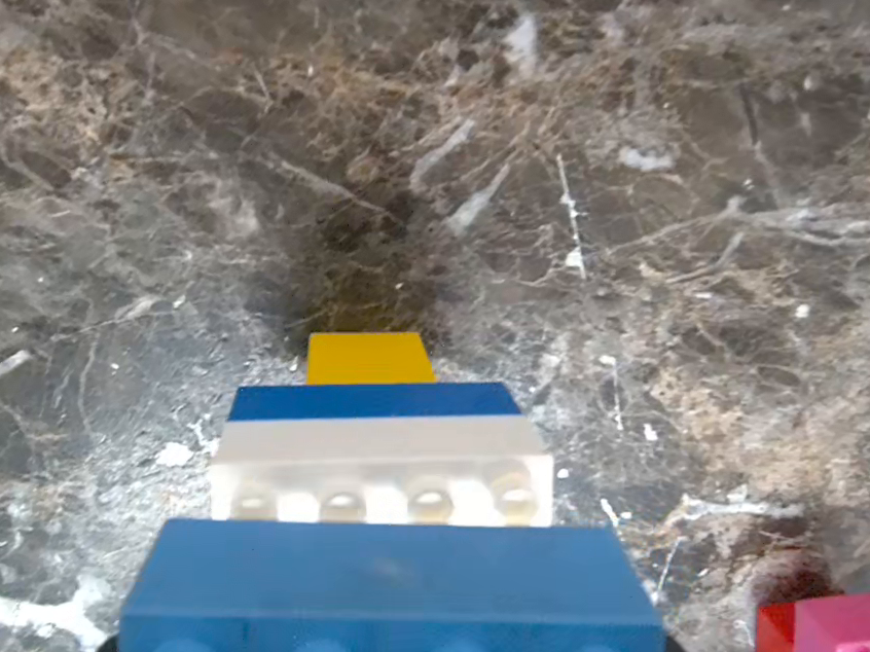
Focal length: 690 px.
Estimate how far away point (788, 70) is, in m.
0.194
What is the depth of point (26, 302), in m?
0.192
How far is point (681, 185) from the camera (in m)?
0.199
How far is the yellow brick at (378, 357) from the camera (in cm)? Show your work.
True size ~ 3.1 cm
Edge pixels: (308, 359), (427, 357)
Size in pixels = sqrt((427 - 308)**2 + (359 - 357)**2) = 119 px
Depth = focal length * true size / size in pixels = 690 * 3.1 / 119 = 18.0 cm
